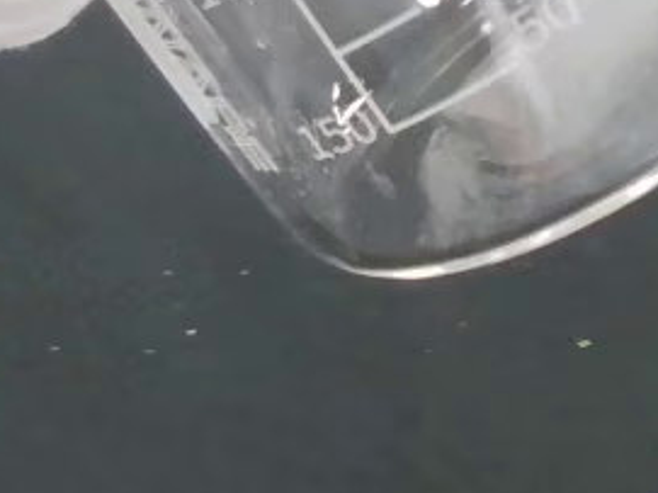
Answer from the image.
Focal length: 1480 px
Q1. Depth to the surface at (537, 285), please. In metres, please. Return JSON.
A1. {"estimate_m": 0.398}

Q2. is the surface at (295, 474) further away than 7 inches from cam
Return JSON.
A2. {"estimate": true}

